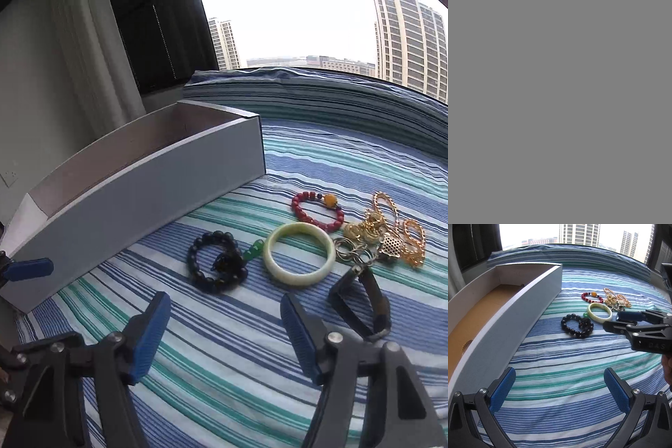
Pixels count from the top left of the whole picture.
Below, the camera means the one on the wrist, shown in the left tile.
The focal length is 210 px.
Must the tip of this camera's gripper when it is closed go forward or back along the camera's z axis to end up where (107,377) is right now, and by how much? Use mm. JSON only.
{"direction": "back", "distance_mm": 77}

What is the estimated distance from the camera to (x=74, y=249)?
0.232 metres

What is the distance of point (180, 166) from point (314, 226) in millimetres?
176

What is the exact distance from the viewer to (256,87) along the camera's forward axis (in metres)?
0.501

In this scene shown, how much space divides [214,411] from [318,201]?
274 millimetres

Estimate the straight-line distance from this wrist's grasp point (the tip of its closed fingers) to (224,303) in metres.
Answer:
0.079

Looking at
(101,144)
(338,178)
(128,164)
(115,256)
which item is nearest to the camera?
(115,256)

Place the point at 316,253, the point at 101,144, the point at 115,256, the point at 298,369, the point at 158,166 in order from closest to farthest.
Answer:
the point at 298,369 < the point at 316,253 < the point at 158,166 < the point at 115,256 < the point at 101,144

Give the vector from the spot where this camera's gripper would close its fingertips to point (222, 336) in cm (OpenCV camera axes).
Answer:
(-0.3, 5.8, 4.7)

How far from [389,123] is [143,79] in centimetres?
104.9

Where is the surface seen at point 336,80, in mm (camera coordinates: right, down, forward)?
(283, -372, 389)

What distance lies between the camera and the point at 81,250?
0.240 meters

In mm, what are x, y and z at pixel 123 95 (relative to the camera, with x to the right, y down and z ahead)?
(-410, -534, 684)

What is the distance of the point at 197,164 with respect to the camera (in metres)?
0.265

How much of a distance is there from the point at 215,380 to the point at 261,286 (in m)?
0.102

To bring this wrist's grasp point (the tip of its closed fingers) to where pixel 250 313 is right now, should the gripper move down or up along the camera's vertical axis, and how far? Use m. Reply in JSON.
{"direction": "down", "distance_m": 0.039}

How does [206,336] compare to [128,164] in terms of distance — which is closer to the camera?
[206,336]

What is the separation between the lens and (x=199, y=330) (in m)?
0.182

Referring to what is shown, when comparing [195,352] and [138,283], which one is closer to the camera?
[195,352]

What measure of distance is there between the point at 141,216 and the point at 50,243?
0.135m

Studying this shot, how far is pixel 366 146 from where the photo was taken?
1.163 feet

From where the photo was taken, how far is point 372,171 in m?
0.296

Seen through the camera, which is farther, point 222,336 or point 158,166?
point 158,166

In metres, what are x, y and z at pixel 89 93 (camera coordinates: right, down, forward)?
(-0.592, -0.592, 0.665)

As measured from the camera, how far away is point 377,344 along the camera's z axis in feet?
0.426

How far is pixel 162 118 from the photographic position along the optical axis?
0.476 m

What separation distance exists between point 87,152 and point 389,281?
62.1cm
